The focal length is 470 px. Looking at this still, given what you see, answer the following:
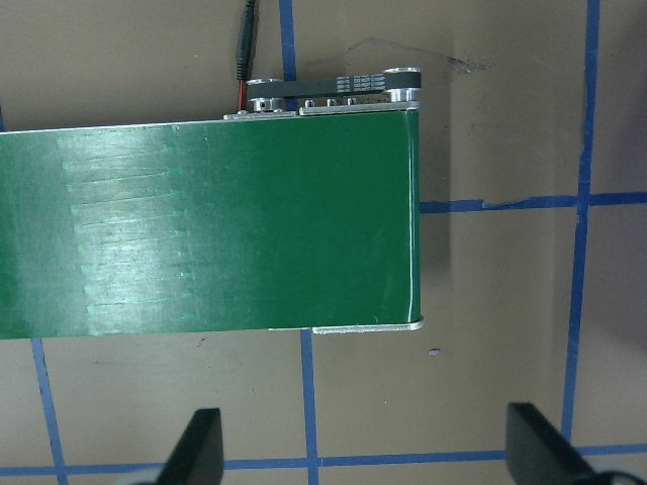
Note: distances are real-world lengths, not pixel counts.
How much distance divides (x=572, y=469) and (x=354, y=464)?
368 millimetres

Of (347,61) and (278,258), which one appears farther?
(347,61)

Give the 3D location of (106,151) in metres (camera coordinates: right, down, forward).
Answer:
(-0.153, -0.061, 0.320)

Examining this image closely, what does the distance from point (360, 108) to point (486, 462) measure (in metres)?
0.348

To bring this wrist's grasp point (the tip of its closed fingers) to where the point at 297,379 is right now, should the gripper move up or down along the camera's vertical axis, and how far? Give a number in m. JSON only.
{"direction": "down", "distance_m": 0.067}

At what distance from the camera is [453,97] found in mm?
370

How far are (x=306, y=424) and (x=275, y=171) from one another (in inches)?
9.70

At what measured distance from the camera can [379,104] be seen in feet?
1.008

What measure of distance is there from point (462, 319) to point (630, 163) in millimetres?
187

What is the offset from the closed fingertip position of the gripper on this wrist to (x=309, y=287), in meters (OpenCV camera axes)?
(-0.025, -0.026, 0.175)

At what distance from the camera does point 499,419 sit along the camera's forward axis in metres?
0.430

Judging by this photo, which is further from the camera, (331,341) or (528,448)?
(331,341)

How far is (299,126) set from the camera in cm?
31.3

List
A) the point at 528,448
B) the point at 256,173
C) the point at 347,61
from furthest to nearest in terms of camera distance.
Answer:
the point at 347,61 > the point at 256,173 > the point at 528,448

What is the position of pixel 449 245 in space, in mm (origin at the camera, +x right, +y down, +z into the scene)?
(101, 5, 395)

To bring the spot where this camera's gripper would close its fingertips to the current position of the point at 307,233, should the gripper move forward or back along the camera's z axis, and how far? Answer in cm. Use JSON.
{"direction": "forward", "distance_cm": 16.9}

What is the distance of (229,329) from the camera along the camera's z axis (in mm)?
339

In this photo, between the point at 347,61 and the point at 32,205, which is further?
the point at 347,61

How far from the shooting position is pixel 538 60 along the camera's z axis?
0.364 m

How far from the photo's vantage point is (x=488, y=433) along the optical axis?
43.3 centimetres

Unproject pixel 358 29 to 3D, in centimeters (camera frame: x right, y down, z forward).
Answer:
(2.2, -16.2, 36.0)

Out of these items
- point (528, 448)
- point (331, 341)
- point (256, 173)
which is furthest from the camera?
point (331, 341)

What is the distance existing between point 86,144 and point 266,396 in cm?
25.8

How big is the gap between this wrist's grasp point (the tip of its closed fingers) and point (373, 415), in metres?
0.290

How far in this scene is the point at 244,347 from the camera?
41.7 centimetres

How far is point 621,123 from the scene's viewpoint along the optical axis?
37.3 cm

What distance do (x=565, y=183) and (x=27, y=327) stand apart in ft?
1.416
